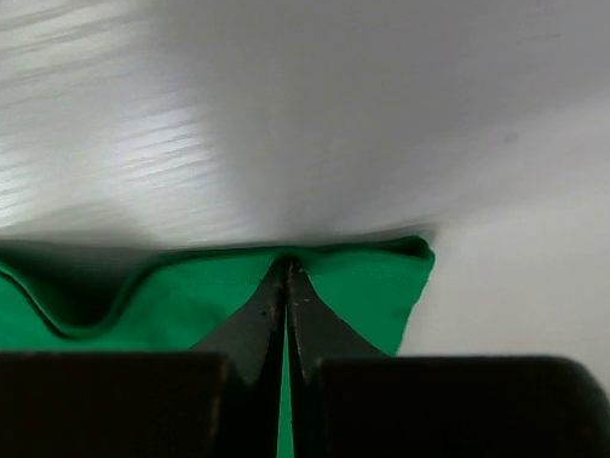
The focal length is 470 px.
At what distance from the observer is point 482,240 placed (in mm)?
151

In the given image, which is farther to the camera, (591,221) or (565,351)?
(565,351)

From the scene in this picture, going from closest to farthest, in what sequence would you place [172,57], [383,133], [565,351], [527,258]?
[172,57]
[383,133]
[527,258]
[565,351]

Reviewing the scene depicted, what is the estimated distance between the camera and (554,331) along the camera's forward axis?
9.19 inches

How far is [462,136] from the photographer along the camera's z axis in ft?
0.358

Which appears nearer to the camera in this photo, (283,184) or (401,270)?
(283,184)

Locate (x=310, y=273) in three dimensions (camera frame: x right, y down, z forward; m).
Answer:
(0.002, 0.014, 0.149)

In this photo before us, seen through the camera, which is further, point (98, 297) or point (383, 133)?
point (98, 297)

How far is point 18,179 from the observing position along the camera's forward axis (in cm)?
10.4

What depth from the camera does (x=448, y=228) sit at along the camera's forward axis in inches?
5.64

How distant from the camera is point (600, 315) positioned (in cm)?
22.1

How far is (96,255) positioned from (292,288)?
60 millimetres

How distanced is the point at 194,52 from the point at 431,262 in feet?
0.314

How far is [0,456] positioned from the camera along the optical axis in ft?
0.099

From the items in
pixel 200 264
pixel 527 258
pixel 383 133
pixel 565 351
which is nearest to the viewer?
pixel 383 133

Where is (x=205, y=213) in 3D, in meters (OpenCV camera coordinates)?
(-0.026, -0.004, 0.123)

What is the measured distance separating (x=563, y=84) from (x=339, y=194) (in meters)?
0.055

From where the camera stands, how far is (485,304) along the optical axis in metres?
0.196

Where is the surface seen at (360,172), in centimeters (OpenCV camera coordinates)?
(1.3, -1.4, 11.6)

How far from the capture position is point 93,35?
0.077 metres

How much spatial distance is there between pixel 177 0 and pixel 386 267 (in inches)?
3.91

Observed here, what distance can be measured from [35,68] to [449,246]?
0.404ft

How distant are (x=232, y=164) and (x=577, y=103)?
0.255ft
